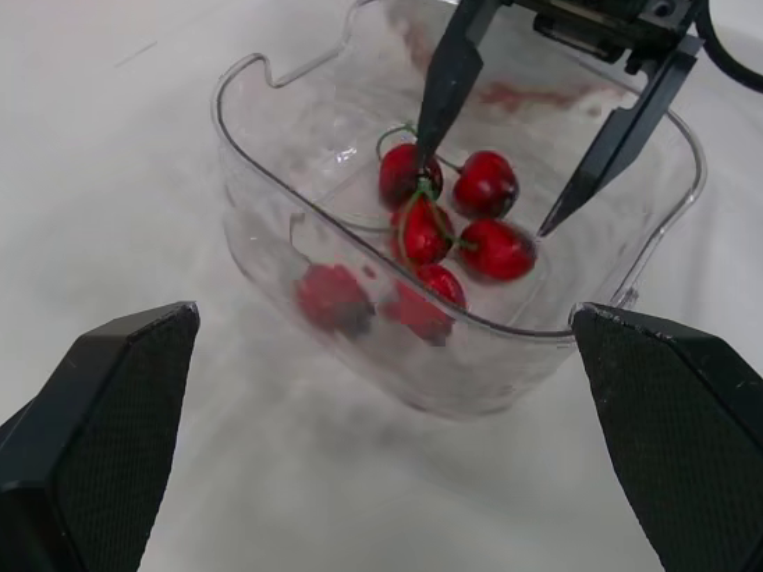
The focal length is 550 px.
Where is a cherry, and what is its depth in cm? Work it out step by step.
Position in the image: (488, 189)
Endpoints: (474, 216), (502, 155)
Size in the image = √((502 − 474)² + (216 − 155)²) = 67 px
Real size ≈ 3.2 cm
Distance from the camera = focal length × real size ÷ size in the image = 550 × 3.2 ÷ 67 = 26.3 cm
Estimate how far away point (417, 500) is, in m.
0.190
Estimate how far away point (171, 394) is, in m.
0.088
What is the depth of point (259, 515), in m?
0.181
